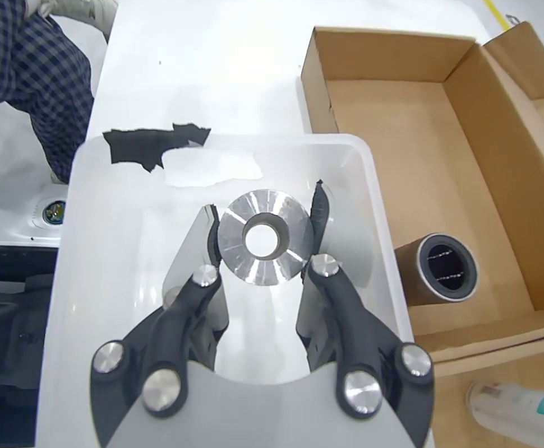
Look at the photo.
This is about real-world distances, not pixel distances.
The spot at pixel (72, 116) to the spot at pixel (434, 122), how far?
640 millimeters.
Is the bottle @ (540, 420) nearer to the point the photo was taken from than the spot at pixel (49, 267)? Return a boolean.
True
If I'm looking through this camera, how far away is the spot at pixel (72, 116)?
510 millimeters.
